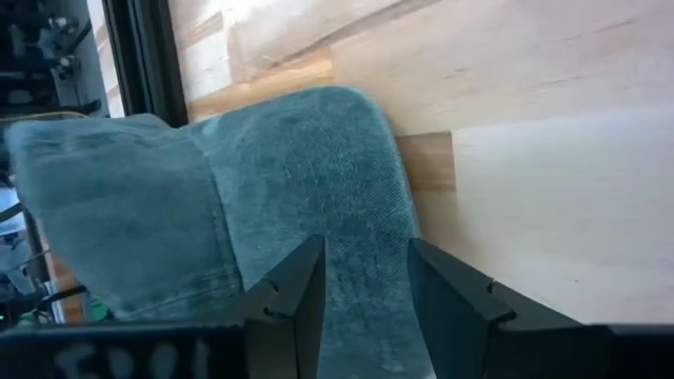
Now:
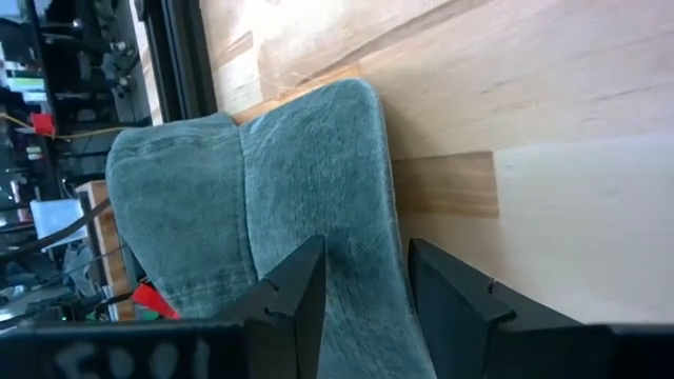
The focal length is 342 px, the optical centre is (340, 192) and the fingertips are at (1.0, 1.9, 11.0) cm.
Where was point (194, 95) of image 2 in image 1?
[158, 75]
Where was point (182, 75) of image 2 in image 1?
[146, 55]
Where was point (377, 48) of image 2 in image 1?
[349, 35]
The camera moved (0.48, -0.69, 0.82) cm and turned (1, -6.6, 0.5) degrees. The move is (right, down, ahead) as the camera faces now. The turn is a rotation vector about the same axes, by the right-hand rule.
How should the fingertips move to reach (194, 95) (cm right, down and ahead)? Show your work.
Same point in image 1: (158, 75)
Lens distortion: small, but the shift is too small to rely on once the turn is undone
Estimated depth ≈ 25.1 cm
Right of the camera = (x − centre x) × depth / focal length = (194 − 340) × 25.1 / 342 = -10.7 cm
Down from the camera = (y − centre y) × depth / focal length = (95 − 192) × 25.1 / 342 = -7.1 cm
Offset = (right, down, depth) − fingertips = (-10.7, -7.1, 25.1) − (1.0, 1.9, 11.0) = (-11.7, -9.0, 14.1) cm
Between the fingers? no
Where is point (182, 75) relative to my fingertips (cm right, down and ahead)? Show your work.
Same point in image 1: (146, 55)
Lens distortion: small, but the shift is too small to rely on once the turn is undone
Estimated depth ≈ 24.9 cm
Right of the camera = (x − centre x) × depth / focal length = (182 − 340) × 24.9 / 342 = -11.5 cm
Down from the camera = (y − centre y) × depth / focal length = (75 − 192) × 24.9 / 342 = -8.5 cm
Offset = (right, down, depth) − fingertips = (-11.5, -8.5, 24.9) − (1.0, 1.9, 11.0) = (-12.5, -10.4, 13.9) cm
Between the fingers? no
